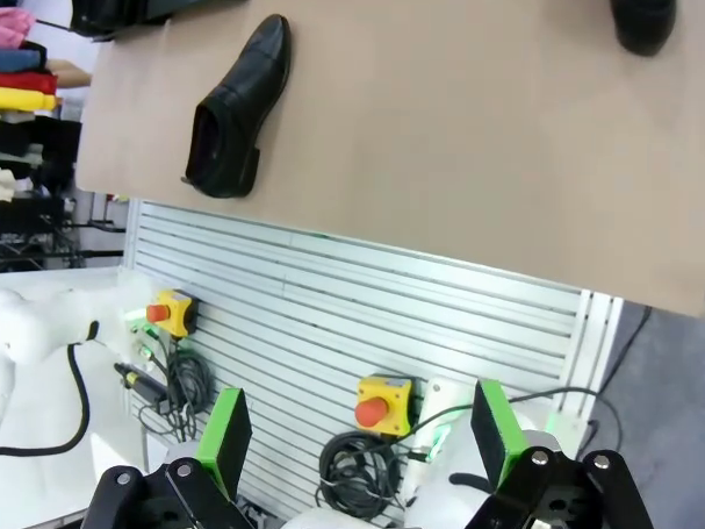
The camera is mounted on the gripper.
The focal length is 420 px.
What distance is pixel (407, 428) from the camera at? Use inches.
23.1 inches
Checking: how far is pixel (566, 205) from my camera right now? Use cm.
39.3 centimeters
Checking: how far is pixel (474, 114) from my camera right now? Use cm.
43.2 centimeters
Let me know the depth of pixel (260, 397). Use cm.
78.0 centimeters
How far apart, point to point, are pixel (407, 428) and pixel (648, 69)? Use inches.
22.3 inches
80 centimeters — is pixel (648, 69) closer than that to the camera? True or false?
true
